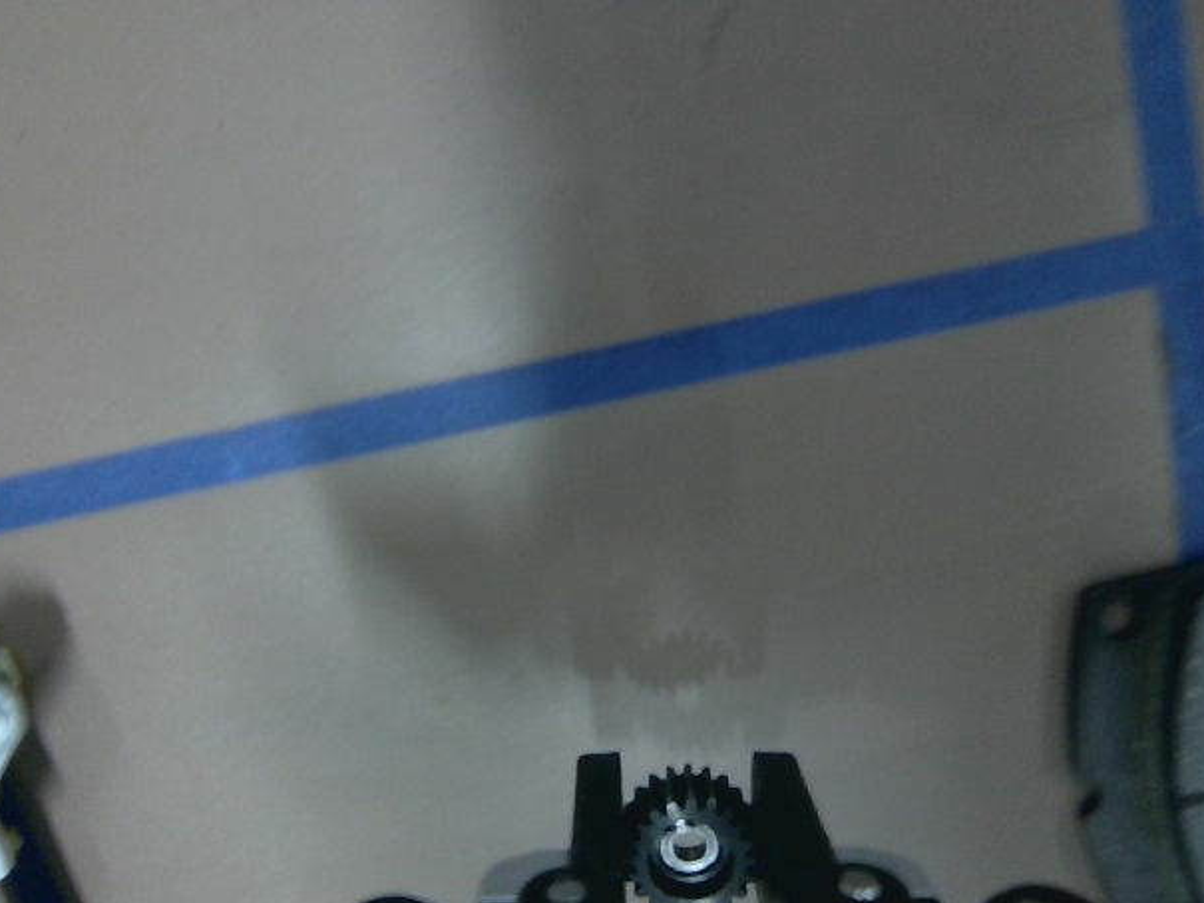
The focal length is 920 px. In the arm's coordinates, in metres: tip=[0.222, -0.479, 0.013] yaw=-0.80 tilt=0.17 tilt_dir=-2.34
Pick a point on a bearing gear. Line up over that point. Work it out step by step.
Bearing gear: at (689, 850)
Where the gripper would land: (685, 810)
Gap right in the picture ≈ 0.000 m
Gap up in the picture ≈ 0.000 m
Picture right, in the arm's axes = (cos(yaw), sin(yaw)) = (cos(-0.80), sin(-0.80)) = (0.697, -0.717)
Picture up, in the arm's axes = (-sin(yaw), cos(yaw)) = (0.717, 0.697)
Move = gap right * picture right + gap up * picture up = 0.000 * (0.697, -0.717) + 0.000 * (0.717, 0.697) = (0.000, 0.000) m
New position = tip + move = (0.222, -0.479) + (0.000, 0.000) = (0.222, -0.479) m
Length of the move = sqrt(0.000^2 + 0.000^2) = 0.000 m
Lined up to begin with (within 0.02 m)? 0.000 < 0.02, so yes
